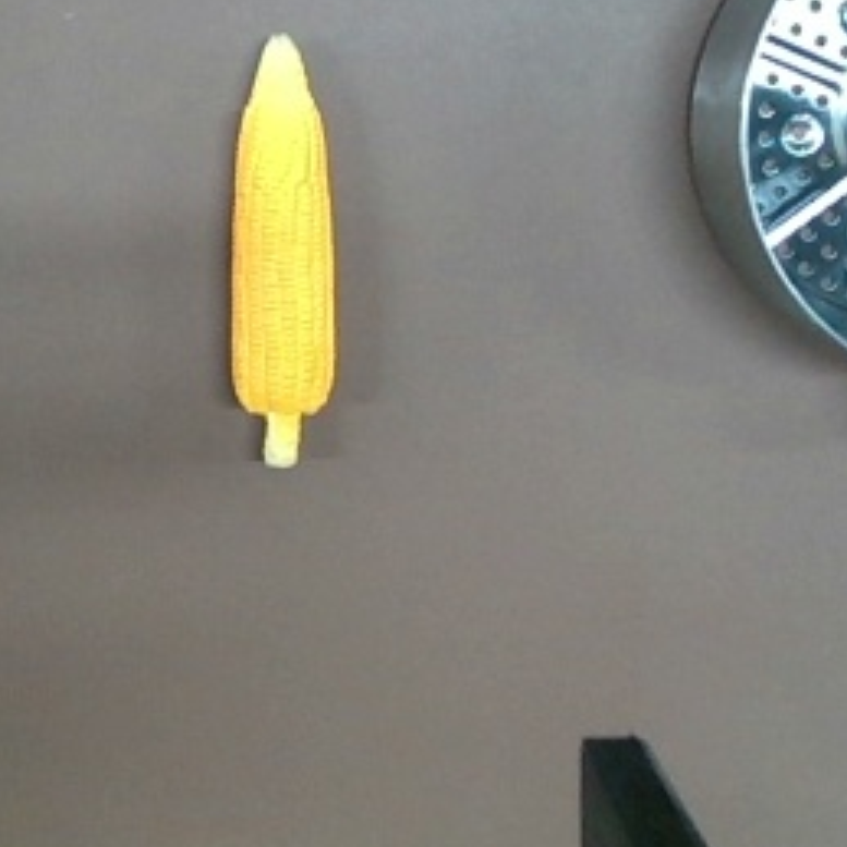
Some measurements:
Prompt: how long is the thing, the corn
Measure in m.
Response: 0.207 m.

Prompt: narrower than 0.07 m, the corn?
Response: Yes.

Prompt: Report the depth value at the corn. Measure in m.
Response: 0.595 m.

